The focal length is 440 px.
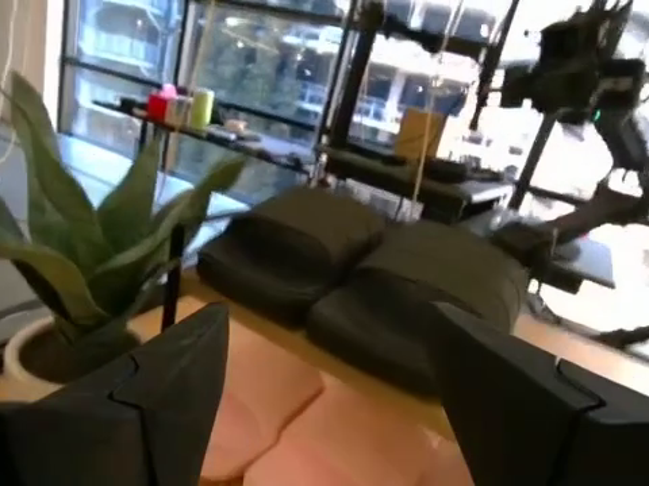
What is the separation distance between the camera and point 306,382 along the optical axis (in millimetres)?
404

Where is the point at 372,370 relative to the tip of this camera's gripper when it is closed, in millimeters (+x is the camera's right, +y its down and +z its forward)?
(22, 43, 108)

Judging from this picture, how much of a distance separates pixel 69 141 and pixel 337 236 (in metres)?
4.979

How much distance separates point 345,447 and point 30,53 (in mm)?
5184

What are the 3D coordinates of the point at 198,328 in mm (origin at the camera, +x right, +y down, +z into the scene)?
(-25, 17, 86)

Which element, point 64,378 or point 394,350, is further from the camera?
point 64,378

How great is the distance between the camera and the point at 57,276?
0.741 ft

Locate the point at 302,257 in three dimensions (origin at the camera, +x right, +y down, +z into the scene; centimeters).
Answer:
(-1.5, 0.9, 27.9)

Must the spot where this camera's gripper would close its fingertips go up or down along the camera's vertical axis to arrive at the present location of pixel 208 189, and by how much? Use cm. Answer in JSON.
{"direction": "up", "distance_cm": 5.0}

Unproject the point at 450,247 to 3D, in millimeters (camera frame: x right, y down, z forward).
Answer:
(79, 3, 281)

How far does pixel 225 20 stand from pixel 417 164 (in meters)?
3.027

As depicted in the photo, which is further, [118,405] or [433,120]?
[433,120]

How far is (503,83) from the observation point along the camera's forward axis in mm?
590

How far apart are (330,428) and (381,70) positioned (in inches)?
121.46

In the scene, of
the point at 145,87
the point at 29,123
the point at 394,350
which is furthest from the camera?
the point at 145,87

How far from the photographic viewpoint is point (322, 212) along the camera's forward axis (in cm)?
30.0

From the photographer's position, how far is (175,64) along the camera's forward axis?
3843 mm

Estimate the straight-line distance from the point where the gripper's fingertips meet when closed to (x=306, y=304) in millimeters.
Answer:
139

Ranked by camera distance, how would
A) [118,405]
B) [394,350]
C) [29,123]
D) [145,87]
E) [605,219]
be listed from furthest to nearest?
[145,87] → [605,219] → [29,123] → [394,350] → [118,405]

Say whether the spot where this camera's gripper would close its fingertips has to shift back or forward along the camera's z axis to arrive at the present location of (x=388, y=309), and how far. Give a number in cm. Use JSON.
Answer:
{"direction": "forward", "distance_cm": 14.3}

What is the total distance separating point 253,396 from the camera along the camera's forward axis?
0.371m

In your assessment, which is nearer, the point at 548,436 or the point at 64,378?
the point at 548,436

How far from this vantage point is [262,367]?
15.97 inches

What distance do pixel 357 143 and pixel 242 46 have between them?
2.702 metres

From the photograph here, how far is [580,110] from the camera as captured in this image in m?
0.551

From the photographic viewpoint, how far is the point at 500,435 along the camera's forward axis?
7.5 centimetres

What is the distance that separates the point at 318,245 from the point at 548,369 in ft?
0.680
